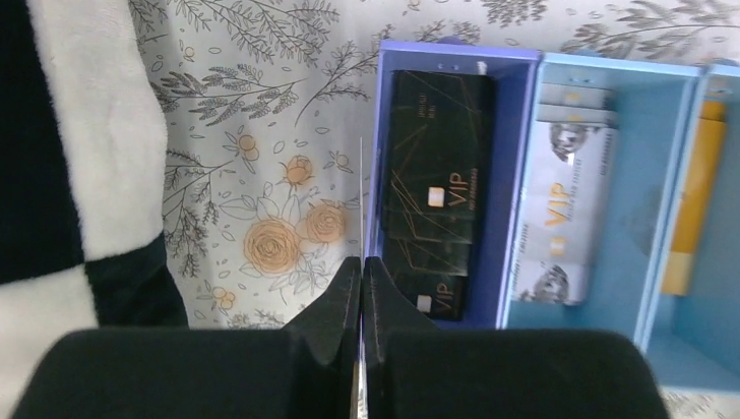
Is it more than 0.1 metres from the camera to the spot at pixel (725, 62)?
Yep
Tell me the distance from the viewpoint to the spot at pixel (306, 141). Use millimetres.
286 millimetres
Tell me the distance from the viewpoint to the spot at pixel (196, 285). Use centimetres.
30.7 centimetres
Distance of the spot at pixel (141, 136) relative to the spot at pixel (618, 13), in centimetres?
28.0 centimetres
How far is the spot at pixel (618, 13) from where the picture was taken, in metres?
0.265 metres
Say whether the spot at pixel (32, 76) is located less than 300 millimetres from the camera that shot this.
Yep
